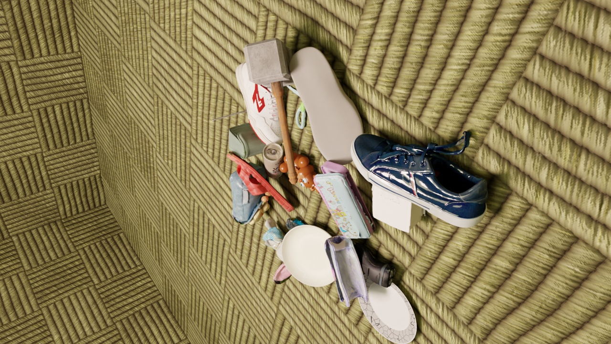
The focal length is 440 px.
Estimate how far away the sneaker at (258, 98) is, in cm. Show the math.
Edge pixels: (245, 63), (270, 143)
Physical size across the view ~ 22.0 cm
Size in pixels = sqrt((270 - 245)**2 + (143 - 63)**2) = 84 px
Distance = focal length * physical size / size in pixels = 440 * 22.0 / 84 = 115.2 cm
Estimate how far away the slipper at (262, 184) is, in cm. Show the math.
Edge pixels: (229, 152), (289, 211)
Physical size across the view ~ 23.9 cm
Size in pixels = sqrt((289 - 229)**2 + (211 - 152)**2) = 84 px
Distance = focal length * physical size / size in pixels = 440 * 23.9 / 84 = 125.2 cm
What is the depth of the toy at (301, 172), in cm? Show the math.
Edge pixels: (279, 165), (317, 190)
Physical size across the view ~ 11.9 cm
Size in pixels = sqrt((317 - 279)**2 + (190 - 165)**2) = 45 px
Distance = focal length * physical size / size in pixels = 440 * 11.9 / 45 = 116.4 cm
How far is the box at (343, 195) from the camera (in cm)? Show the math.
Edge pixels: (323, 163), (366, 238)
Physical size across the view ~ 19.5 cm
Size in pixels = sqrt((366 - 323)**2 + (238 - 163)**2) = 86 px
Distance = focal length * physical size / size in pixels = 440 * 19.5 / 86 = 99.8 cm
